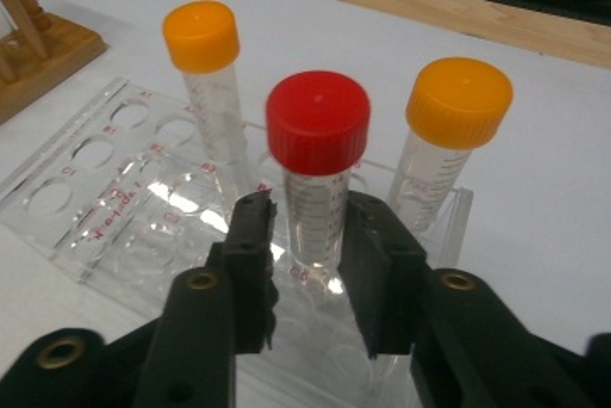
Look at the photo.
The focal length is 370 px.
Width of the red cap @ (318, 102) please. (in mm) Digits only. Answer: 18
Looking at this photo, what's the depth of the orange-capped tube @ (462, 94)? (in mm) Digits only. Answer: 80
